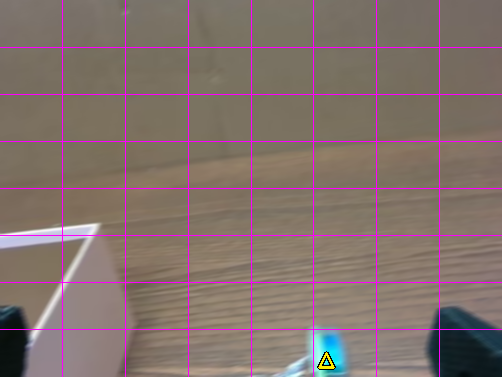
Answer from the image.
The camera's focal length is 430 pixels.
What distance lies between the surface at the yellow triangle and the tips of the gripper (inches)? 8.7
